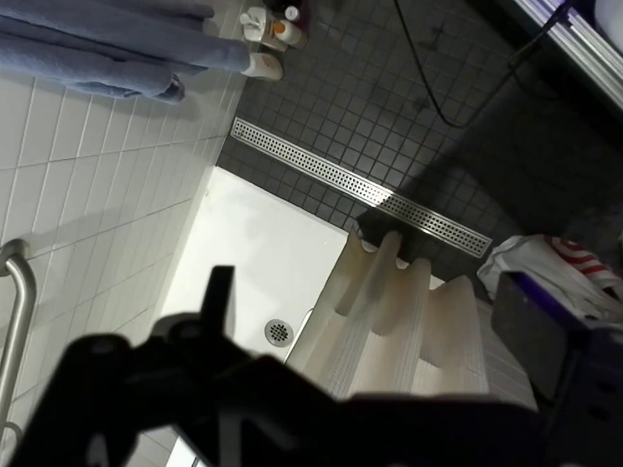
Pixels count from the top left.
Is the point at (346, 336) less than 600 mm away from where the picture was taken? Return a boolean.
false
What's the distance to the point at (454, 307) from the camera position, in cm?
The point at (454, 307) sits about 141 cm away.
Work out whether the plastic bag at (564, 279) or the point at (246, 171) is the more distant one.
The point at (246, 171), I'd say.
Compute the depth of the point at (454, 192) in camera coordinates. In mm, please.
I'd say 1584 mm.
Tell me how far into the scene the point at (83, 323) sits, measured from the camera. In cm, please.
That's 137 cm.
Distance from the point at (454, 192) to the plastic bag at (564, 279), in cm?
42 cm
